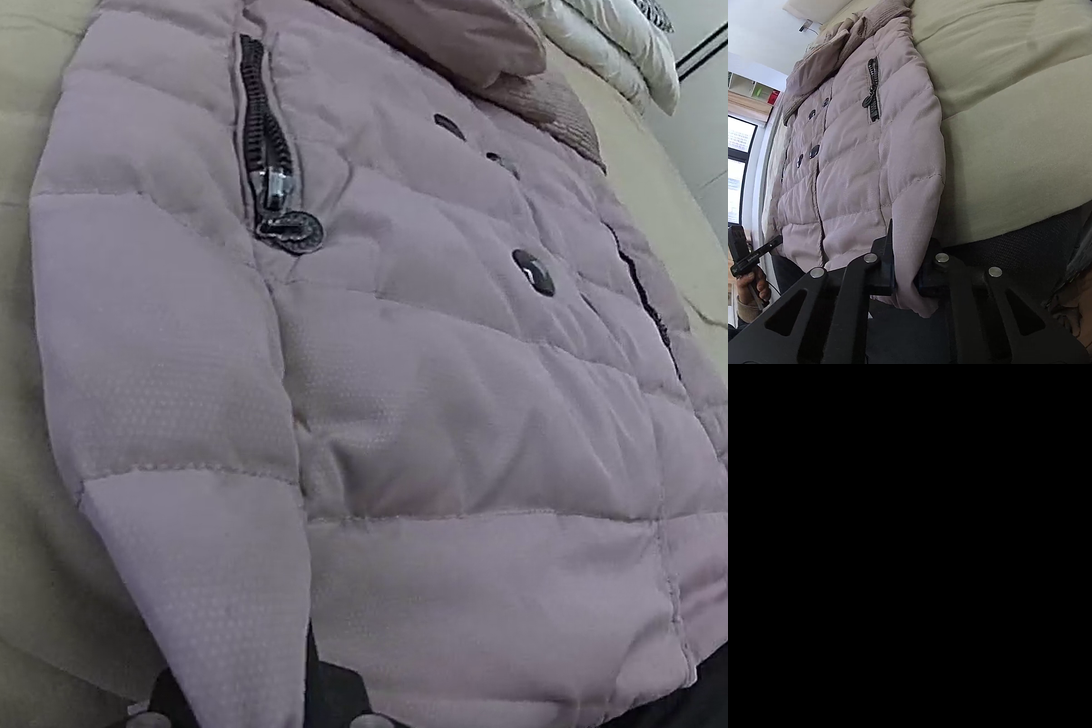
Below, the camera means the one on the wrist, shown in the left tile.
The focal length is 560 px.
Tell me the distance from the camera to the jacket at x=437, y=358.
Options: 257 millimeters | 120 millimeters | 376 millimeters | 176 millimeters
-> 176 millimeters
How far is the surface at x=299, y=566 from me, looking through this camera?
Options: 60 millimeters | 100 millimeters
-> 100 millimeters
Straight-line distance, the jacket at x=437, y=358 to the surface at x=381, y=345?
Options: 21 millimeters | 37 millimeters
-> 21 millimeters
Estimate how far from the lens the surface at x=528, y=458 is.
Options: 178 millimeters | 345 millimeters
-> 178 millimeters
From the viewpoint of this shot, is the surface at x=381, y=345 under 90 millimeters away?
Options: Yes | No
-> No
